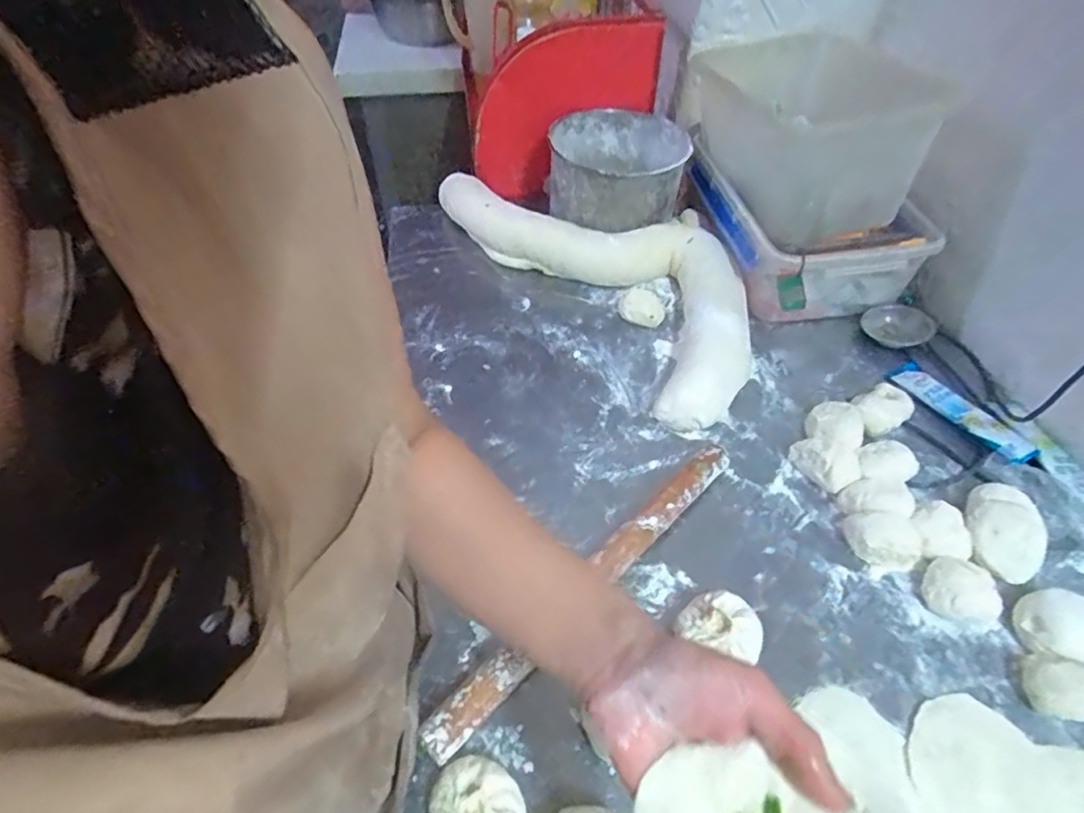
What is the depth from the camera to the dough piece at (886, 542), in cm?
58.6
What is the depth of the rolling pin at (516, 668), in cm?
55.7
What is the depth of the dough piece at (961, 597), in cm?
55.1
